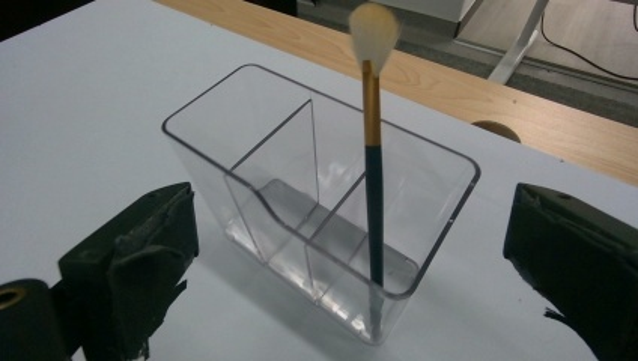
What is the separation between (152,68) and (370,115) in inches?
12.28

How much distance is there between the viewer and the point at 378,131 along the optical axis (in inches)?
5.44

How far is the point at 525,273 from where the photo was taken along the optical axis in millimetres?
83

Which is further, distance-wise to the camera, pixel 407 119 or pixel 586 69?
pixel 586 69

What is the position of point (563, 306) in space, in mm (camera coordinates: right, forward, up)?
(56, 74, -29)

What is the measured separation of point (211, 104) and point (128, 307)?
0.121 meters

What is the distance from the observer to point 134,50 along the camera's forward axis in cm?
37.6

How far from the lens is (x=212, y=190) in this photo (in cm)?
16.1

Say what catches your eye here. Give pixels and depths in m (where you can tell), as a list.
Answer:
- makeup brush (373,203): 0.149 m
- clear plastic organizer (249,142)

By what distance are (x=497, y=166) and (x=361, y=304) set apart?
17.7cm

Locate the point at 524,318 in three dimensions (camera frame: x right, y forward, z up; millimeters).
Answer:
(118, 185, -79)

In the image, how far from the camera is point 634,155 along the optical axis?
27.5cm

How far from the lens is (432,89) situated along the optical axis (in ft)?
1.117

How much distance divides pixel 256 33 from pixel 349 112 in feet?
1.091

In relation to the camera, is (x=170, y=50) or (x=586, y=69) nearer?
(x=170, y=50)

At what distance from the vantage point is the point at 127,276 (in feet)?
0.202

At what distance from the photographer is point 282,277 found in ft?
0.664
